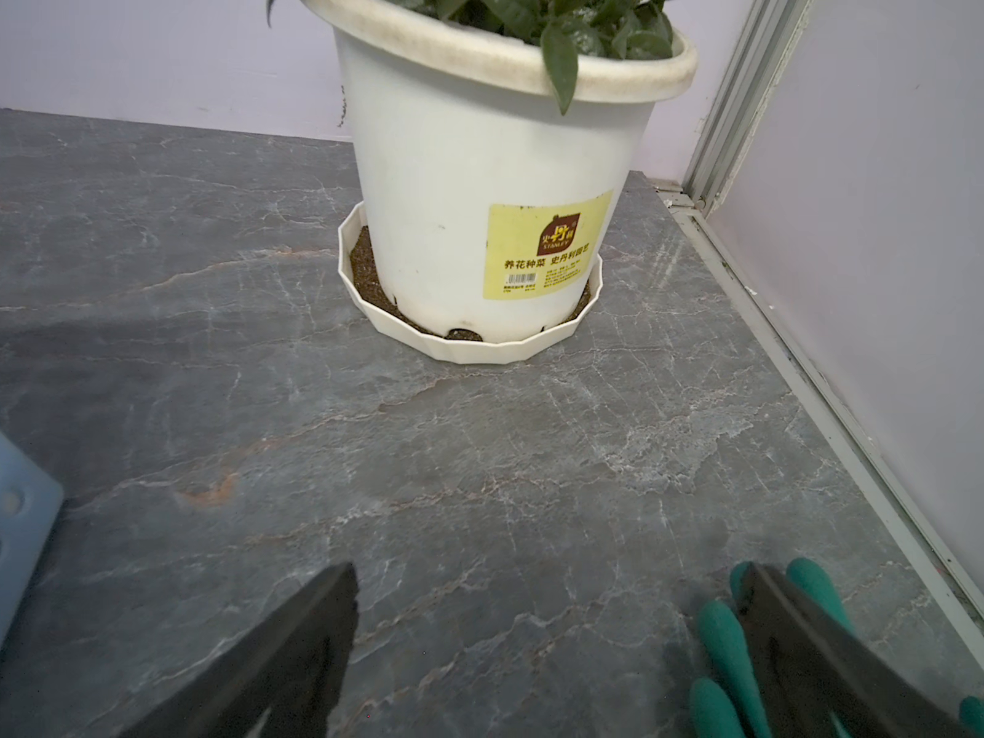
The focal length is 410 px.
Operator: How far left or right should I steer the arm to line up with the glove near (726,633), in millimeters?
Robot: 66 mm right
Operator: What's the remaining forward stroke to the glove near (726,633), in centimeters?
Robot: 3.2 cm
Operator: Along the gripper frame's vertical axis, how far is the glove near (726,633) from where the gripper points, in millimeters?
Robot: 62 mm down
